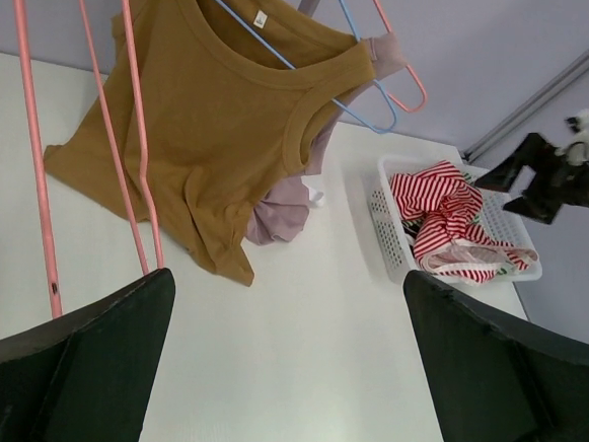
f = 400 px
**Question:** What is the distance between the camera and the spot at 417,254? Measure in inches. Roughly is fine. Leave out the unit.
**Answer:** 29

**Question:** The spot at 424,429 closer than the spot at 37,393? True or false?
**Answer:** false

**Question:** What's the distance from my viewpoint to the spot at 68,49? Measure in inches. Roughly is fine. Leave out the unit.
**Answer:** 27

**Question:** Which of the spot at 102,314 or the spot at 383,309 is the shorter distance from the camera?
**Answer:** spot at 102,314

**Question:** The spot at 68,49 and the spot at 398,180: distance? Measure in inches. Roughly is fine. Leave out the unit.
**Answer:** 25

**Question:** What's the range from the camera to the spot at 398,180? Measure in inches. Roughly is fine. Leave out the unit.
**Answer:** 30

